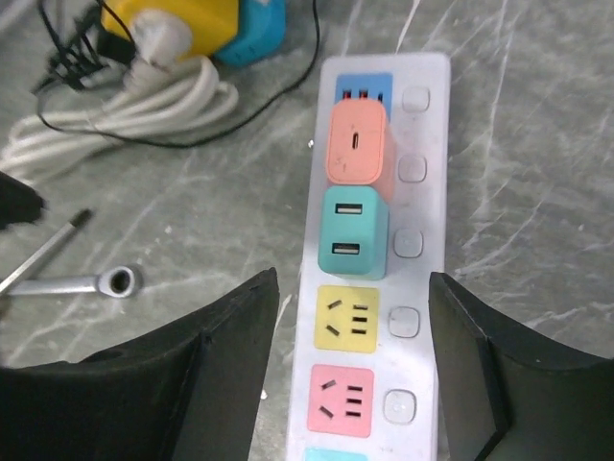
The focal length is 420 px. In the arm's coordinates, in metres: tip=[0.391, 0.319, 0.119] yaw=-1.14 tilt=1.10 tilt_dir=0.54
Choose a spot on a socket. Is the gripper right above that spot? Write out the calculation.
Socket: at (346, 321)
Spot straight below the gripper: (388, 294)
Error right in the image ≈ -0.023 m
Error up in the image ≈ -0.015 m
Image right, in the arm's axes = (cos(yaw), sin(yaw)) = (cos(-1.14), sin(-1.14)) = (0.418, -0.909)
Image up, in the arm's axes = (-sin(yaw), cos(yaw)) = (0.909, 0.418)
Move = error right × image right + error up × image up = -0.023 × (0.418, -0.909) + (-0.015) × (0.909, 0.418) = (-0.023, 0.015) m
New position = tip + move = (0.391, 0.319) + (-0.023, 0.015) = (0.368, 0.334) m
Distance to move = √((-0.023)² + 0.015²) = 0.027 m
Lined up (within 0.02 m)? 0.027 ≥ 0.02, so no
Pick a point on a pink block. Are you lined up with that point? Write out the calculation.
Pink block: at (341, 386)
Spot straight below the gripper: (388, 294)
Error right in the image ≈ -0.026 m
Error up in the image ≈ -0.047 m
Image right, in the arm's axes = (cos(yaw), sin(yaw)) = (cos(-1.14), sin(-1.14)) = (0.418, -0.909)
Image up, in the arm's axes = (-sin(yaw), cos(yaw)) = (0.909, 0.418)
Move = error right × image right + error up × image up = -0.026 × (0.418, -0.909) + (-0.047) × (0.909, 0.418) = (-0.054, 0.004) m
New position = tip + move = (0.391, 0.319) + (-0.054, 0.004) = (0.337, 0.323) m
Distance to move = √((-0.054)² + 0.004²) = 0.054 m
Lined up (within 0.02 m)? 0.054 ≥ 0.02, so no
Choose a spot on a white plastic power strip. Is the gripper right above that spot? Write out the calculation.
White plastic power strip: at (384, 379)
Spot straight below the gripper: (388, 294)
Error right in the image ≈ -0.003 m
Error up in the image ≈ -0.044 m
Image right, in the arm's axes = (cos(yaw), sin(yaw)) = (cos(-1.14), sin(-1.14)) = (0.418, -0.909)
Image up, in the arm's axes = (-sin(yaw), cos(yaw)) = (0.909, 0.418)
Move = error right × image right + error up × image up = -0.003 × (0.418, -0.909) + (-0.044) × (0.909, 0.418) = (-0.041, -0.016) m
New position = tip + move = (0.391, 0.319) + (-0.041, -0.016) = (0.350, 0.303) m
Distance to move = √((-0.041)² + (-0.016)²) = 0.044 m
Lined up (within 0.02 m)? 0.044 ≥ 0.02, so no
